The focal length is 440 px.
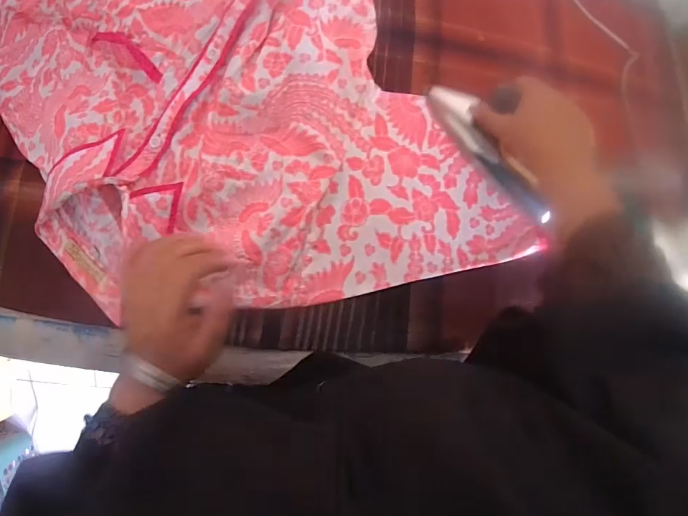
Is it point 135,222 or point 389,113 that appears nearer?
point 135,222

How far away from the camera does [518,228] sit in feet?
1.576

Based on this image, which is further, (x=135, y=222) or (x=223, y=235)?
(x=223, y=235)

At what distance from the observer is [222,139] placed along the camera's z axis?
0.424 m

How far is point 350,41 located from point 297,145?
12.6 cm

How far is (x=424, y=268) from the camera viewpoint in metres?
0.458

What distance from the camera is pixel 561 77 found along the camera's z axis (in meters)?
0.520

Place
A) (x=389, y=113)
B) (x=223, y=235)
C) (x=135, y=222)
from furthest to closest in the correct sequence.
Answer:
(x=389, y=113), (x=223, y=235), (x=135, y=222)

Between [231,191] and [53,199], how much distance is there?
0.186m

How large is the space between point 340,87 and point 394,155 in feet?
0.311

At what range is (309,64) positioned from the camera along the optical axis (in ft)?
1.359

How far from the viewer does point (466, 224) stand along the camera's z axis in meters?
0.471

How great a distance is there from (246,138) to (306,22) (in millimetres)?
133

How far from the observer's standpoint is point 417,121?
0.475m

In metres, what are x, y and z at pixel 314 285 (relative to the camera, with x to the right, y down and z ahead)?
(-0.029, 0.027, 0.434)

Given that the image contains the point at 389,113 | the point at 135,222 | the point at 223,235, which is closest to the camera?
the point at 135,222

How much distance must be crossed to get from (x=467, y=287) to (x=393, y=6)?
355mm

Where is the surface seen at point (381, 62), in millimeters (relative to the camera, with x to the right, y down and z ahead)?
(41, -228, 478)

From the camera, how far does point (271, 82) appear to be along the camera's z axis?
411mm

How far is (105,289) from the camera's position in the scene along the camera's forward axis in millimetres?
399

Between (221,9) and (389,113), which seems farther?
(389,113)

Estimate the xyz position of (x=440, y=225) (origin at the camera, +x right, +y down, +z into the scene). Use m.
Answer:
(0.102, -0.035, 0.464)

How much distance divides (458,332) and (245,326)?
0.220 metres
